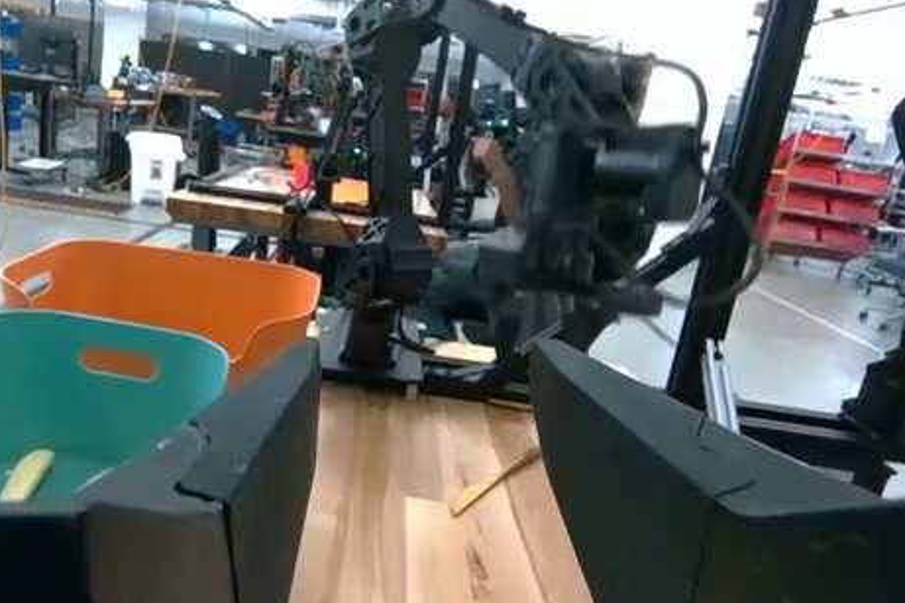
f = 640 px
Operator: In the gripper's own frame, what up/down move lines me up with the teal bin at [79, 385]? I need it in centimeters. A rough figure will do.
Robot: 20 cm down
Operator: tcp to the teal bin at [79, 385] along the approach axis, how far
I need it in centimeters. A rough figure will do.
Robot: 32 cm
